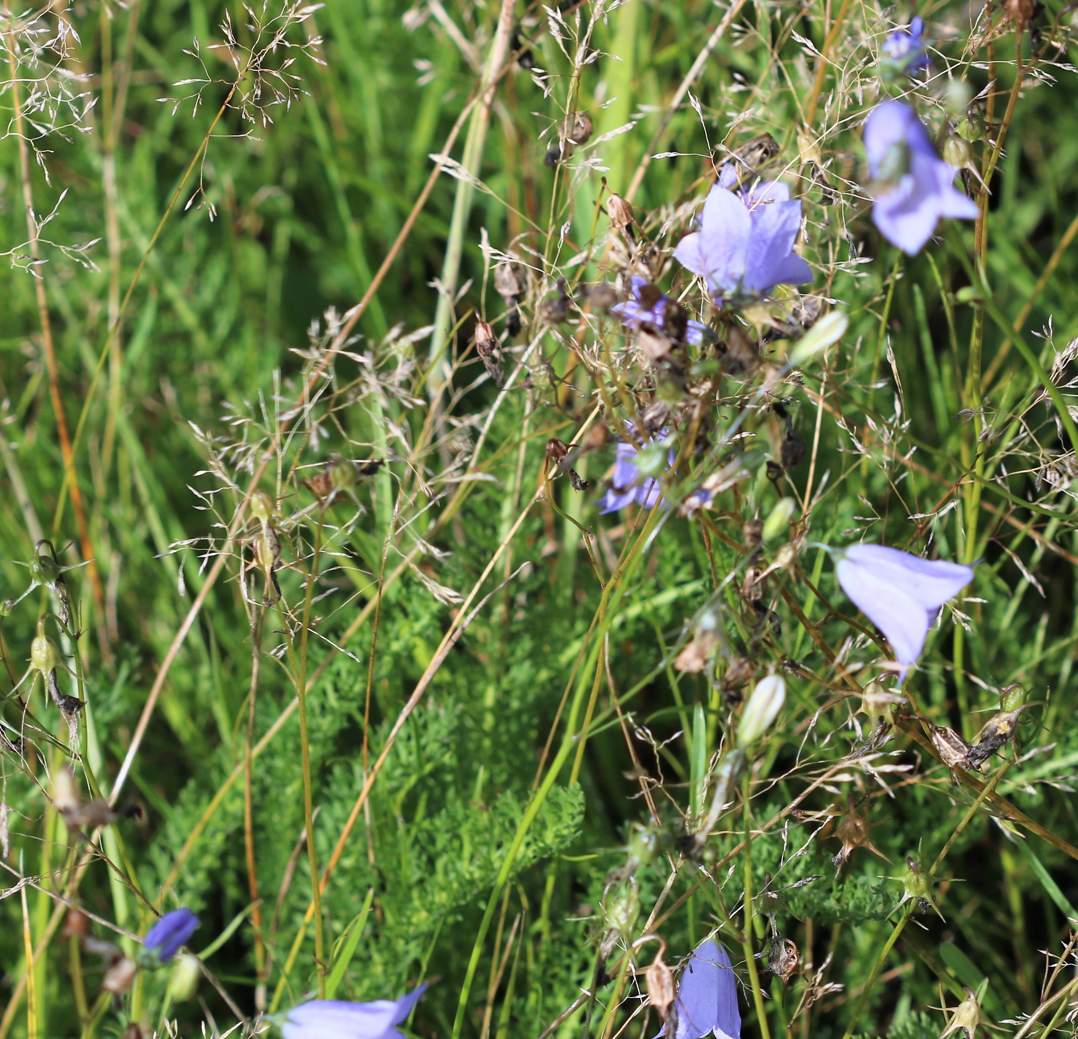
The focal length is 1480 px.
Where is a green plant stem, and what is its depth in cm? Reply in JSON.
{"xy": [304, 746], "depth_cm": 25.0}
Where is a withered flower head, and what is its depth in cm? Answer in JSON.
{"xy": [854, 835], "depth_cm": 26.1}
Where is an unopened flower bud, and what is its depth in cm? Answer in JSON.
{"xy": [761, 709], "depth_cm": 21.7}
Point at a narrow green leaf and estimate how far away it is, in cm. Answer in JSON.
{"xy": [348, 947], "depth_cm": 27.2}
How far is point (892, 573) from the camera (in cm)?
22.4
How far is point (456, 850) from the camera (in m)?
0.32
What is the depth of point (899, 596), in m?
0.22
